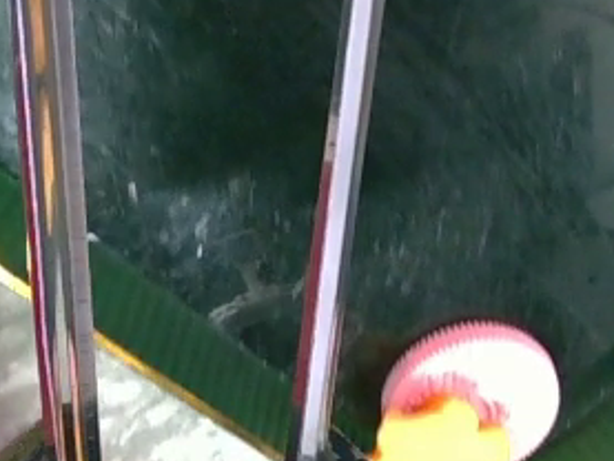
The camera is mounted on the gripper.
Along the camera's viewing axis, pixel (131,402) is 0.216m out.
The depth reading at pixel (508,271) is 0.210m.
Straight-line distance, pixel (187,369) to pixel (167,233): 0.031m.
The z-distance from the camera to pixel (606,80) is 0.194m.
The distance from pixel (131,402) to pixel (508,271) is 0.098m.
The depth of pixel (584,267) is 0.213m.
